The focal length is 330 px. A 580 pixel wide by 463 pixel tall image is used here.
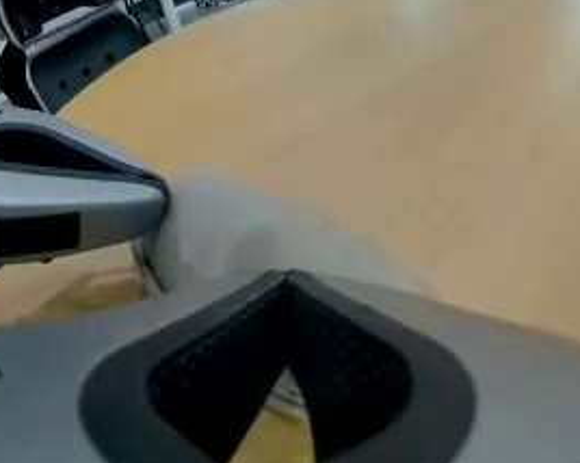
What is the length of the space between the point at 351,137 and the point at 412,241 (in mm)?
104

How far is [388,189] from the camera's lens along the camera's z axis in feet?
0.696

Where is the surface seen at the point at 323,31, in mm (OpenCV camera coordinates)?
(50, -276, 397)

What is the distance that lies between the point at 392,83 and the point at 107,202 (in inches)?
10.73

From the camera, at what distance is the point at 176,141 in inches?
11.34

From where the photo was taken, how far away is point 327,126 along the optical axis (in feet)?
0.866

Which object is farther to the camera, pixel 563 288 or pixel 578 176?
pixel 578 176

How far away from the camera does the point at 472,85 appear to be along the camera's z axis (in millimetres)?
260

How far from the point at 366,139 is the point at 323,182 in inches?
2.18

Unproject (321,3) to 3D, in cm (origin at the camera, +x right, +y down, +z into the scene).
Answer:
(5.9, -39.7, 48.0)

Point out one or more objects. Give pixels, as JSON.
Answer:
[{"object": "case", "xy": [252, 217]}]

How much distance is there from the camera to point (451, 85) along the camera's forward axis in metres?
0.267

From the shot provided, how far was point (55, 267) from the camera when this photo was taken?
8.87 inches

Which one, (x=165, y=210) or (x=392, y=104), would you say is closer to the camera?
(x=165, y=210)

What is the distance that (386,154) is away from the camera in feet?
0.760

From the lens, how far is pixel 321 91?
299 mm

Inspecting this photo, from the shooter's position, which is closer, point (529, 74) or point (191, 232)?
point (191, 232)

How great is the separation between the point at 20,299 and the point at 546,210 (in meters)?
0.359
